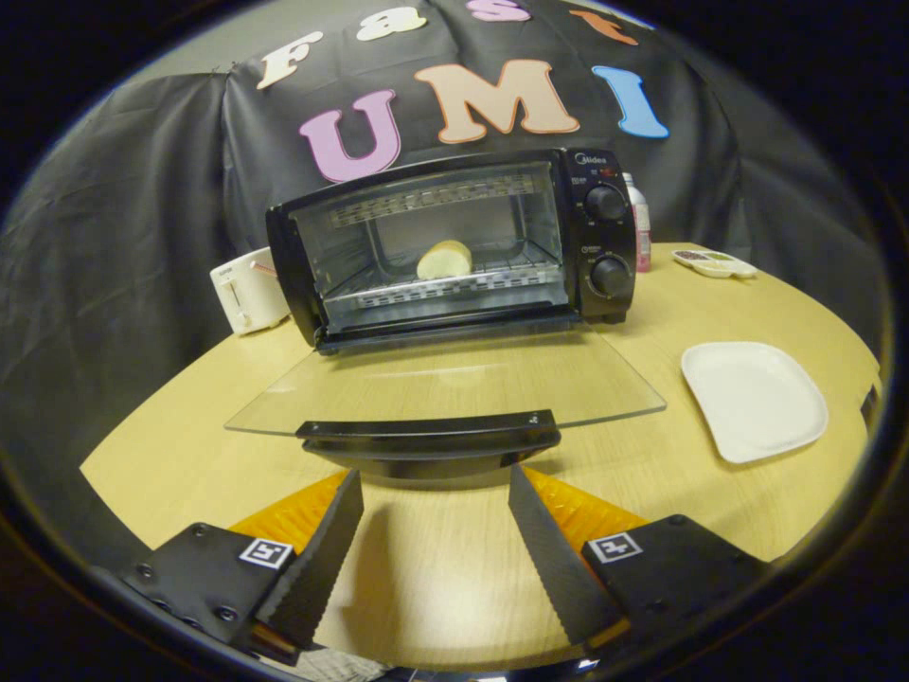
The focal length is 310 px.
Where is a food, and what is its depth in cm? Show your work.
Position in the image: (444, 261)
Edge pixels: (418, 262), (471, 256)
Size in pixels = sqrt((471 - 418)^2 + (262 - 256)^2) = 53 px
True size: about 5.0 cm
Depth = focal length * true size / size in pixels = 310 * 5.0 / 53 = 29.2 cm
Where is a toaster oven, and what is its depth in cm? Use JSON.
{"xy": [477, 240], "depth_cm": 46.4}
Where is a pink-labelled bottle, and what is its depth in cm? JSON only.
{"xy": [633, 192], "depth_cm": 35.7}
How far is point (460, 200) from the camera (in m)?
0.294
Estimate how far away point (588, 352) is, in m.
0.256
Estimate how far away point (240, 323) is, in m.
0.489
